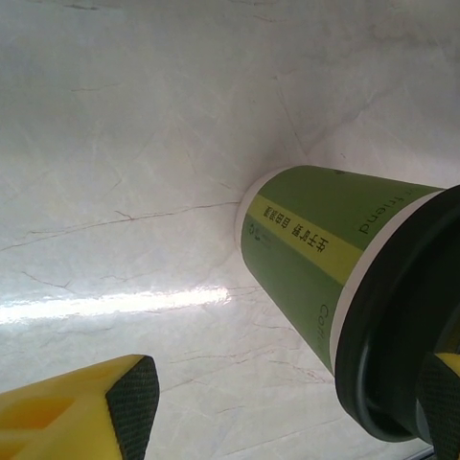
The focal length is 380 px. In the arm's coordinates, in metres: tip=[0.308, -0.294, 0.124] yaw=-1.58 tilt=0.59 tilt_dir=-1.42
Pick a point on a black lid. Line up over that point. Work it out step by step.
Black lid: pixel (416, 306)
Where the gripper would land: (162, 241)
Gap right in the image ~ 0.035 m
Gap up in the image ~ 0.011 m (measured parallel to the ground, though from here the point appears below the landing spot)
Image right, in the arm's axes = (cos(yaw), sin(yaw)) = (cos(-1.58), sin(-1.58)) = (-0.009, -1.000)
Image up, in the arm's axes = (-sin(yaw), cos(yaw)) = (1.000, -0.009)
Move = gap right * image right + gap up * image up = 0.035 * (-0.009, -1.000) + 0.011 * (1.000, -0.009) = (0.011, -0.035) m
New position = tip + move = (0.308, -0.294) + (0.011, -0.035) = (0.319, -0.329) m
Distance to move = sqrt(0.011**2 + (-0.035)**2) = 0.037 m
Lined up before moving (within 0.02 m)? 0.037 >= 0.02, so no
